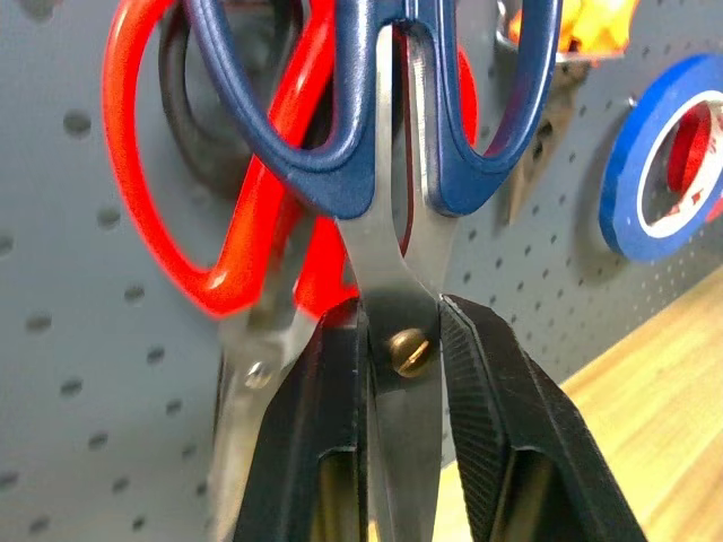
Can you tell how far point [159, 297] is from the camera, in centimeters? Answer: Roughly 15.0 cm.
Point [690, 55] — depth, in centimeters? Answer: About 23.1 cm from the camera.
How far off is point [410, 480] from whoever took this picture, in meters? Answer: It's 0.104 m away.
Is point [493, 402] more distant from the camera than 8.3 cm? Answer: No
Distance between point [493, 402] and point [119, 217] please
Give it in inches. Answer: Approximately 4.7 in.
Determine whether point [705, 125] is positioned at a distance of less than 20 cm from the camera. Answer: No
